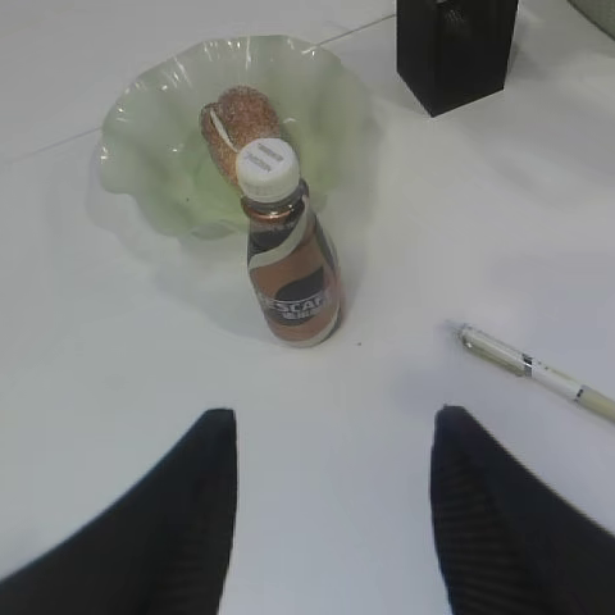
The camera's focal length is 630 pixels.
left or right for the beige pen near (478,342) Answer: right
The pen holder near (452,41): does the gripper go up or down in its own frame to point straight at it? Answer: up
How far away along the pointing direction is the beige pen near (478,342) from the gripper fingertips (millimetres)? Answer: approx. 277 mm
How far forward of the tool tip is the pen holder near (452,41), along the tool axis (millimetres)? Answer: approx. 424 mm
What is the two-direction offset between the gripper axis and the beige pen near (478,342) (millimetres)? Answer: 100 mm to the right; 112 mm down
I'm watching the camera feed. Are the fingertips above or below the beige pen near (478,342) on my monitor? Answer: below
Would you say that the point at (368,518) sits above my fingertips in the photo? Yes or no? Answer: no
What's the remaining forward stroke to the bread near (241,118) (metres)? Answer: approx. 0.393 m
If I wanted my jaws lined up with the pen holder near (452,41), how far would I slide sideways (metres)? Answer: 0.096 m to the right
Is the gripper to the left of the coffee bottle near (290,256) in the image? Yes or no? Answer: no
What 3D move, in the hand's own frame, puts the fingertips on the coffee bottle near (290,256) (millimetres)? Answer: 22 mm to the left; 39 mm down; 237 mm forward
